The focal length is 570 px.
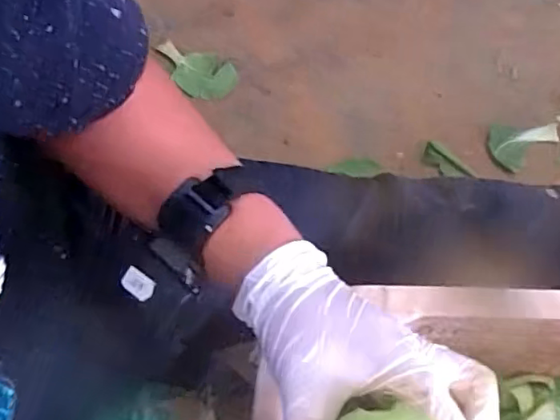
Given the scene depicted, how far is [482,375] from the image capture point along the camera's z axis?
0.952ft

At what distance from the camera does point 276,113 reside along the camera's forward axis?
3.068 feet

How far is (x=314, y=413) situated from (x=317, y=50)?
0.779 metres

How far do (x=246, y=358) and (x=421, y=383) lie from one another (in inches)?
12.18

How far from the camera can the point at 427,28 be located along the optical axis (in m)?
0.992

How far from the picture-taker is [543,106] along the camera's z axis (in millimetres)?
872

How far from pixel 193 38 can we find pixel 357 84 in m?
0.298

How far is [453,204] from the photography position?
586 millimetres

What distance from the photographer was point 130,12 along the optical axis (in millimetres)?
339

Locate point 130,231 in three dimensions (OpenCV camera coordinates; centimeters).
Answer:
(-9.2, 1.1, 37.4)

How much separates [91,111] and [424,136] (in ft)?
2.113

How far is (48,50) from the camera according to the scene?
0.884 ft

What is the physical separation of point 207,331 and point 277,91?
543 millimetres

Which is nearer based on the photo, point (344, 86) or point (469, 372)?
point (469, 372)

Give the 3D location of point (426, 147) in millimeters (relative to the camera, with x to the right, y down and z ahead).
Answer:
(230, -97, 860)

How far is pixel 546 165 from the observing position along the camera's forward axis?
841 mm

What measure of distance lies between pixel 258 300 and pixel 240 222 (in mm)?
45

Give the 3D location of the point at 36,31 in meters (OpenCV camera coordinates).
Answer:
(-0.106, -0.079, 0.254)

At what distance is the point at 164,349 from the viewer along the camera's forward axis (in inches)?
18.43
